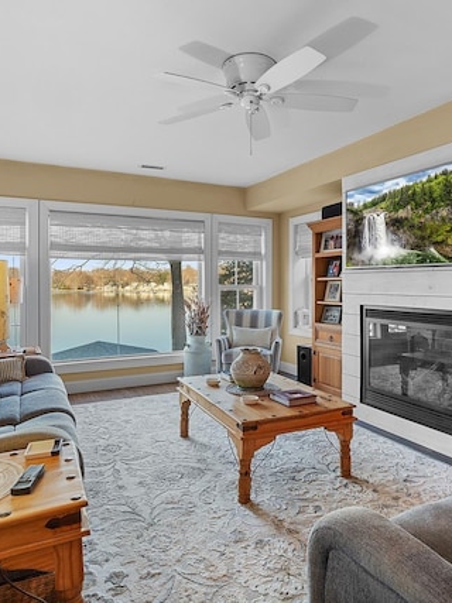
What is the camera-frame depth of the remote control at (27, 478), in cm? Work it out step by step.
Edges: (41, 464), (17, 495)
True size across the line of sight ≈ 13.7 cm
Size in pixels = sqrt((41 - 17)^2 + (495 - 464)^2) = 39 px
Focal length ≈ 430 px
Distance from the camera = focal length * true size / size in pixels = 430 * 13.7 / 39 = 151.1 cm
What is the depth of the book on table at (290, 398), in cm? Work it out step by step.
Edges: (270, 399), (317, 396)
True size across the line of sight ≈ 31.0 cm
Size in pixels = sqrt((317 - 270)^2 + (399 - 396)^2) = 47 px
Distance from the camera = focal length * true size / size in pixels = 430 * 31.0 / 47 = 283.6 cm
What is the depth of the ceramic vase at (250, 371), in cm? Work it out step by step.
Edges: (250, 347), (250, 390)
True size across the line of sight ≈ 31.0 cm
Size in pixels = 390 - 347 = 43 px
Distance from the camera = focal length * true size / size in pixels = 430 * 31.0 / 43 = 310.0 cm
